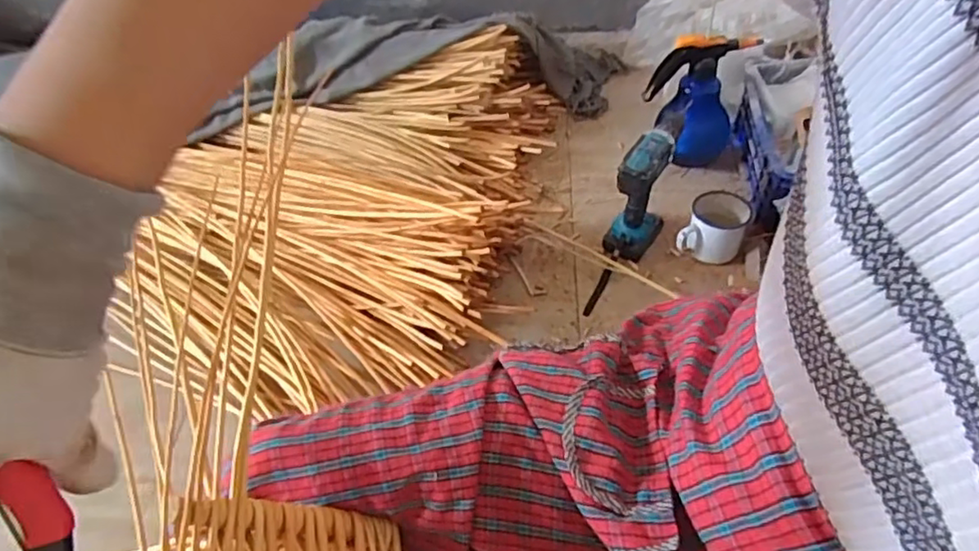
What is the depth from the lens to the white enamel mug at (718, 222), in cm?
107.9
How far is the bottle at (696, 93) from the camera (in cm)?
117.8
